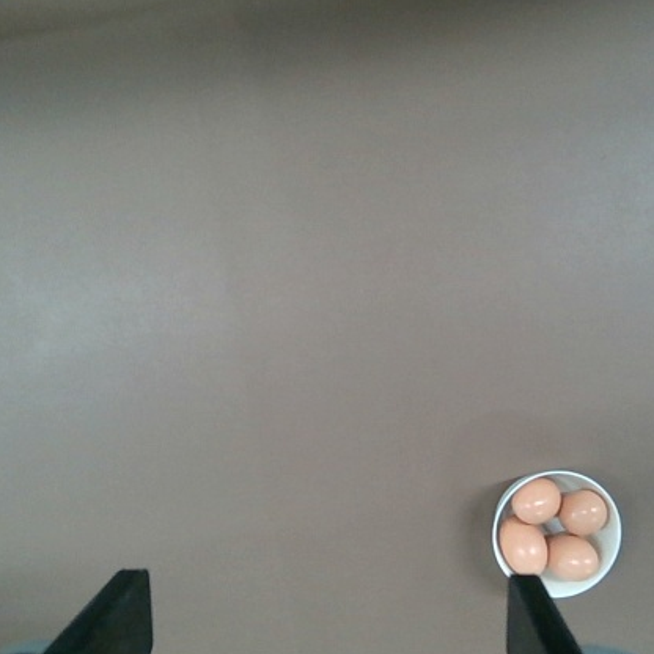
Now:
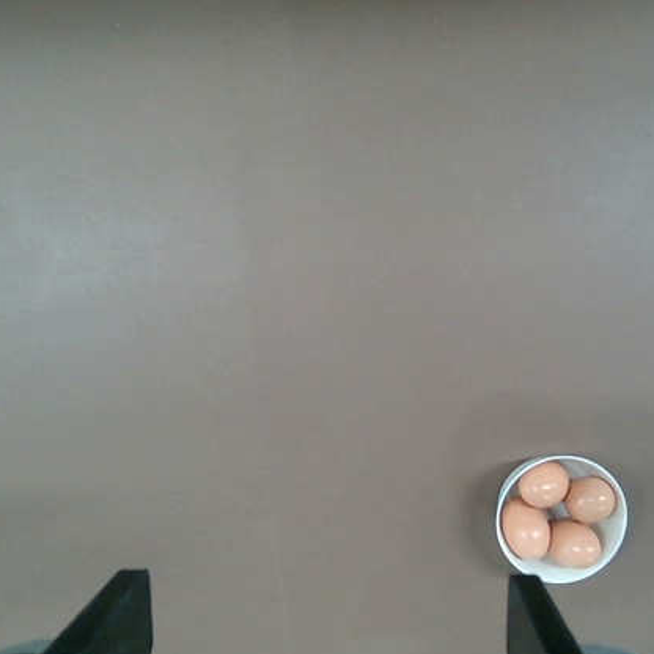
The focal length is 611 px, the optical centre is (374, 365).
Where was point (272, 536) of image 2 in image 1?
[276, 574]
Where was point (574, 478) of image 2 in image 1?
[566, 492]
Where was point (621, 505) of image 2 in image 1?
[614, 515]
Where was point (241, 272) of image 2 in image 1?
[227, 320]
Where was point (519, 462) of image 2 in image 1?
[511, 481]
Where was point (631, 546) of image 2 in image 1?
[628, 555]
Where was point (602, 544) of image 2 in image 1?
[599, 555]
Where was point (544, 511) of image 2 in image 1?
[539, 527]
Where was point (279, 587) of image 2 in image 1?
[286, 624]
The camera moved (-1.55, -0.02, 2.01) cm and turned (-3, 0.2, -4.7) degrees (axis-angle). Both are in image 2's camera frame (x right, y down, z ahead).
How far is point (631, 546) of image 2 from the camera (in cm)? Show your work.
In image 1: (628, 555)
Lens distortion: small
With the camera's turn undone = (628, 555) rotated by (3, -0.2, 4.7) degrees = (607, 540)
Disparity in x = 607 - 631 = -24 px
Pixels from centre = 607 - 374 = 233 px
Depth = (focal length · move right - pixels from centre · move ahead) / disparity = (611 · (-1.55) - 233 · 2.01) / (-24) = (-947.05 - 468.33) / (-24) = -1415.38 / (-24) = 59.0 cm
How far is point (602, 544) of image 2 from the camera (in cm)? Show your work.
In image 1: (599, 555)
Lens distortion: small
With the camera's turn undone = (599, 555) rotated by (3, -0.2, 4.7) degrees = (578, 538)
Disparity in x = 578 - 602 = -24 px
Pixels from centre = 578 - 374 = 204 px
Depth = (focal length · move right - pixels from centre · move ahead) / disparity = (611 · (-1.55) - 204 · 2.01) / (-24) = (-947.05 - 410.04) / (-24) = -1357.09 / (-24) = 56.5 cm
